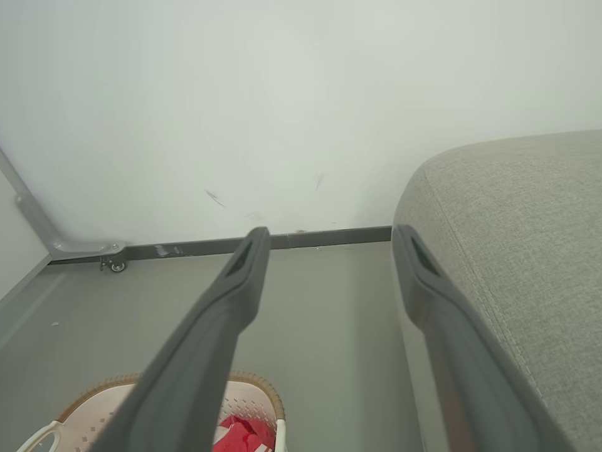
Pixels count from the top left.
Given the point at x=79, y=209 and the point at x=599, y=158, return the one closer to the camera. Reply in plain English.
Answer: The point at x=599, y=158 is closest.
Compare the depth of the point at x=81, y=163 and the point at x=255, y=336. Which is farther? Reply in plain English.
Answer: The more distant is the point at x=81, y=163.
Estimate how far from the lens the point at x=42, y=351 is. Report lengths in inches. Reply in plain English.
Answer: Looks like 27.1in.
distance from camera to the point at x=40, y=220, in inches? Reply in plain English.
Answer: Roughly 33.3in from the viewpoint.
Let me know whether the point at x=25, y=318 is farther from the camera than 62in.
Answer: no
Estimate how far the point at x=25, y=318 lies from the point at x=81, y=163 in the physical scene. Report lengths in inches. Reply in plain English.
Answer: The distance is about 16.5in.
